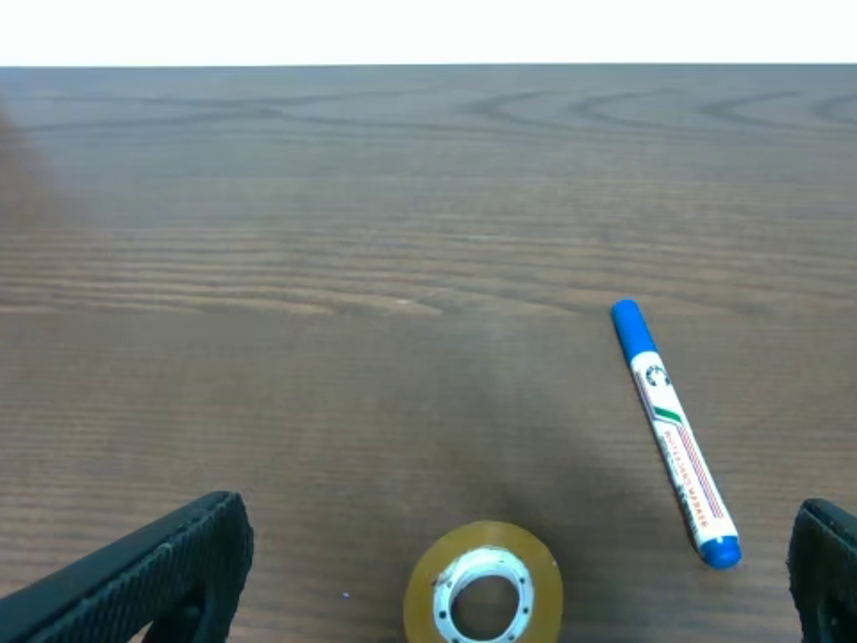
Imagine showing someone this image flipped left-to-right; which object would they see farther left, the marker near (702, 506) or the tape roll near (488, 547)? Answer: the marker
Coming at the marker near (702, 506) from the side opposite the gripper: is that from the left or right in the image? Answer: right
